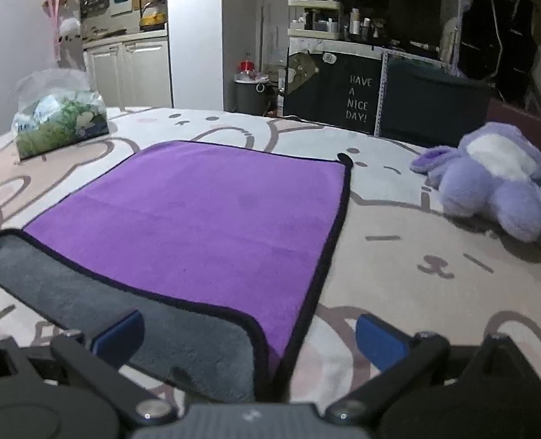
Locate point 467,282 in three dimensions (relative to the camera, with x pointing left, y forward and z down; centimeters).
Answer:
(-17.5, 24.8, 5.2)

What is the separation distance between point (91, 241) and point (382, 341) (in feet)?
0.848

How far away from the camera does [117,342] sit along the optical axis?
100mm

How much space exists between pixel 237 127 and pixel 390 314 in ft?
1.361

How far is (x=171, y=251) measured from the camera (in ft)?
0.863

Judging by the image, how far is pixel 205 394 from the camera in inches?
6.26

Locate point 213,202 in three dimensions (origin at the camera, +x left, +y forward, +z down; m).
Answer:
(0.057, 0.327, -0.017)

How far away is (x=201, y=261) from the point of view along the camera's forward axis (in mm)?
255

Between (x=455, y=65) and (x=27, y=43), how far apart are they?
6.637ft

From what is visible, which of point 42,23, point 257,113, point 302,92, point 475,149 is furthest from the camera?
point 257,113

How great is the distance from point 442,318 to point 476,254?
10.8 cm

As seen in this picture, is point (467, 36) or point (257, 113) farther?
point (257, 113)

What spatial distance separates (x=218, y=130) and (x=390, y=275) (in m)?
0.379

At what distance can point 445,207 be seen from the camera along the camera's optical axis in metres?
0.322

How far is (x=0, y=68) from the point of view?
2.378ft

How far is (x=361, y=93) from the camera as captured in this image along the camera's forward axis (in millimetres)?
1894

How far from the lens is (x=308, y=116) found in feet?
6.925

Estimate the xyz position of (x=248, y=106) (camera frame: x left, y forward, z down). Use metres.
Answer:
(0.148, 2.201, -0.792)

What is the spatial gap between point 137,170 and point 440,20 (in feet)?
7.532

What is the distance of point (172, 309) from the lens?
0.656 feet

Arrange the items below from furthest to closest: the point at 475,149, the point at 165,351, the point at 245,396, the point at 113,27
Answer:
the point at 113,27 > the point at 475,149 > the point at 165,351 > the point at 245,396

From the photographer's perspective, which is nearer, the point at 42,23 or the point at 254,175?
the point at 254,175

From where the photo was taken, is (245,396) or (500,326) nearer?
(245,396)
